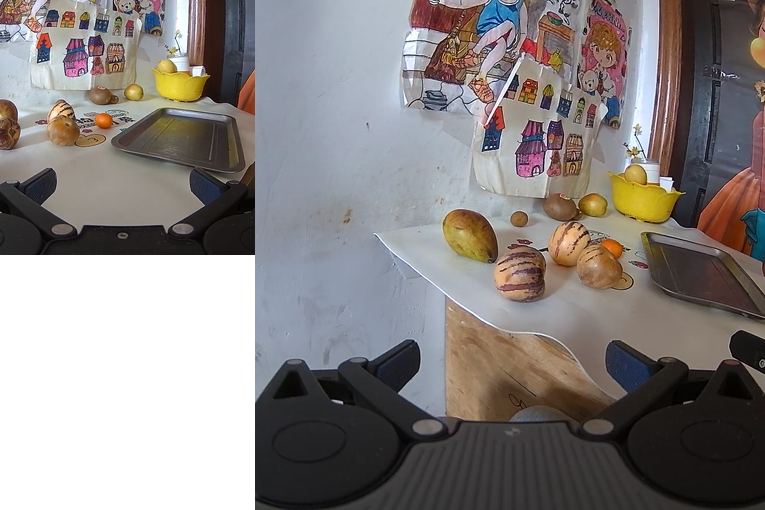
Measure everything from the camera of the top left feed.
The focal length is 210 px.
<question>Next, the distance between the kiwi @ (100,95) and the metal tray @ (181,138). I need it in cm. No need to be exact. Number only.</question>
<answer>28</answer>
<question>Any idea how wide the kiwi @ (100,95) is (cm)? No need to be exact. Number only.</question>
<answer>6</answer>
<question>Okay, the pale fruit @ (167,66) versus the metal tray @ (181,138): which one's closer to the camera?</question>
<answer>metal tray</answer>
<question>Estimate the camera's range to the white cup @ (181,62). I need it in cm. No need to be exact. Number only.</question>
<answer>66</answer>
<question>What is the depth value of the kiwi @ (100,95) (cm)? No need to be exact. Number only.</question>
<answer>57</answer>
